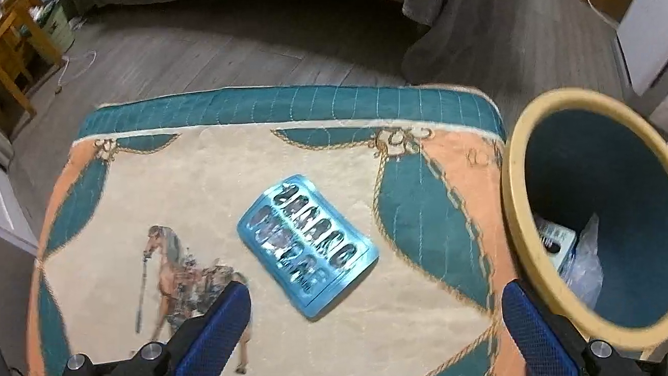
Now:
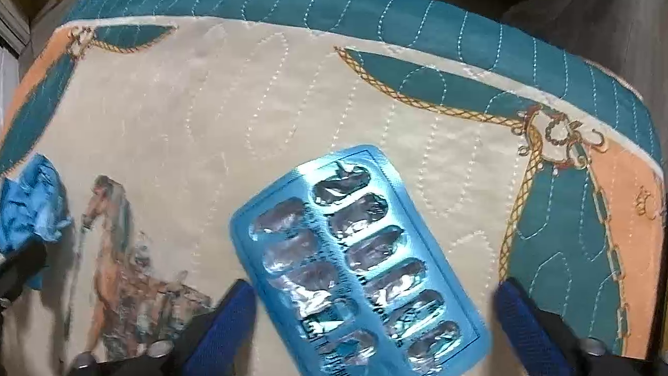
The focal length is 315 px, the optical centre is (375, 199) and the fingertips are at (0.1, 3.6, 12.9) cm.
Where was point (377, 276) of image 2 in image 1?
[309, 230]
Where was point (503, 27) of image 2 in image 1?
[359, 89]
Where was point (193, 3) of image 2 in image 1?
[185, 117]
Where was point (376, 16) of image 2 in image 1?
[288, 106]
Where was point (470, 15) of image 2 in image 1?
[339, 90]
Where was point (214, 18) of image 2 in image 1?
[202, 125]
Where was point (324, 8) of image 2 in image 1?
[261, 109]
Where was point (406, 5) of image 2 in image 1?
[303, 95]
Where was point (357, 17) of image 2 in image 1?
[279, 109]
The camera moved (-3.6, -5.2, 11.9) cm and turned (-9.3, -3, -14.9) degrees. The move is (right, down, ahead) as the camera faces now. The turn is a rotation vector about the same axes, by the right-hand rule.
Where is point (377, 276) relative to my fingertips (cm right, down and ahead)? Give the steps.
In image 1: (309, 230)
Lens distortion: small
Corrected for the turn = (309, 230) rotated by (9.3, 3, 14.9) degrees = (327, 164)
Disparity in y = 164 − 276 = -112 px
Pixels from centre = 164 − 199 = -35 px
Depth = (focal length × move down − pixels from centre × move ahead) / disparity = (315 × (-5.2) − (-35) × 11.9) / (-112) = (-1638 − (-416.5)) / (-112) = -1221.5 / (-112) = 10.9 cm
Right of the camera = (x − centre x) × depth / focal length = (377 − 375) × 10.9 / 315 = 0.1 cm
Down from the camera = (y − centre y) × depth / focal length = (276 − 199) × 10.9 / 315 = 2.7 cm
From the fingertips = (right, down, depth) − fingertips = (0.1, 2.7, 10.9) − (0.1, 3.6, 12.9) = (0.0, -0.9, -2.0) cm
Between the fingers? maybe
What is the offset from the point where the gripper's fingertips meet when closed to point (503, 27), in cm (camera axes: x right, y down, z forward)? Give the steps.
In image 1: (359, 89)
Lens distortion: too large to triangulate
Estimated depth ≈ 13.5 cm
Right of the camera ≈ 6.6 cm
Down from the camera ≈ -8.9 cm
From the fingertips = (right, down, depth) − fingertips = (6.6, -8.9, 13.5) − (0.1, 3.6, 12.9) = (6.5, -12.5, 0.6) cm
Between the fingers? no
